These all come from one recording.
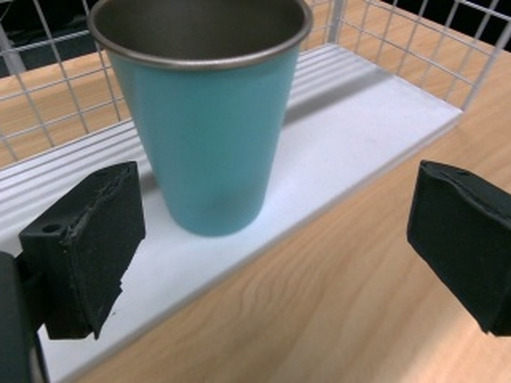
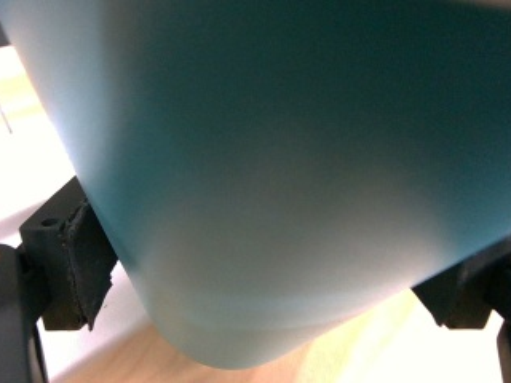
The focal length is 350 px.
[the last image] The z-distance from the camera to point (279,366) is 16.2 centimetres.
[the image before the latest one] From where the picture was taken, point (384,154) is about 27.3 centimetres away.
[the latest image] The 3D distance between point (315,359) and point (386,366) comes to 3.5 centimetres.
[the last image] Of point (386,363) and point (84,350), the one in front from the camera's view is point (84,350).
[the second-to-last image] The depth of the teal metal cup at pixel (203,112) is 13.1 centimetres.
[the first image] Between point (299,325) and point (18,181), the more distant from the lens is point (18,181).
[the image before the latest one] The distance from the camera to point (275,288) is 19.8 centimetres.
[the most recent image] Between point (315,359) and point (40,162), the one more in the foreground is point (315,359).
